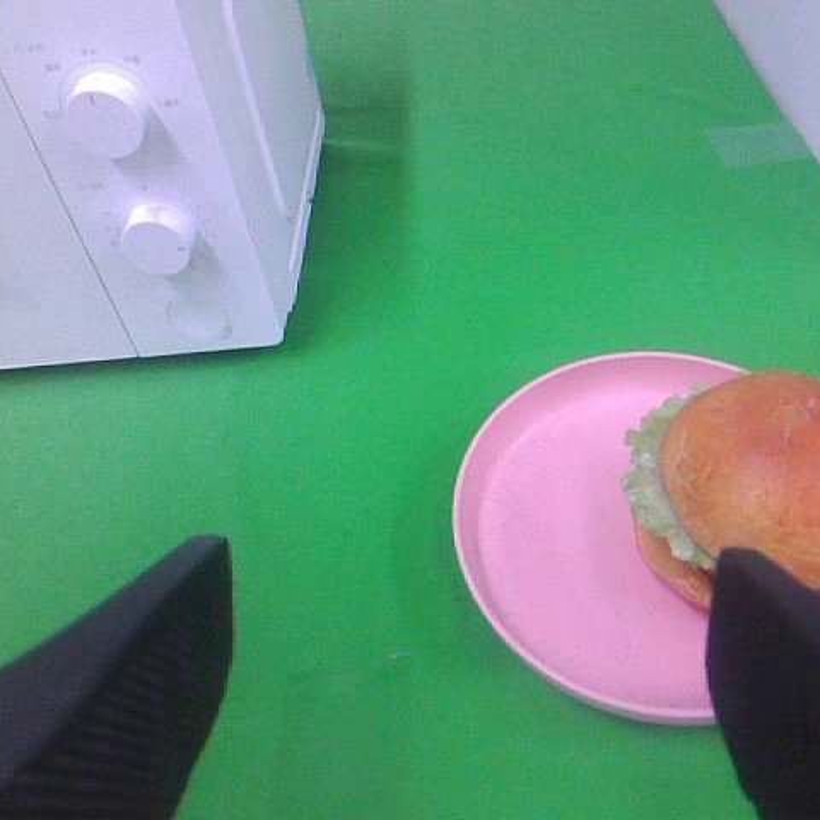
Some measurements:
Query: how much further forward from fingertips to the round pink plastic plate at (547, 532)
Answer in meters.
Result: Around 0.28 meters to go.
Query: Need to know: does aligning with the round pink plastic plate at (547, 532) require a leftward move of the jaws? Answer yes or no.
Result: No
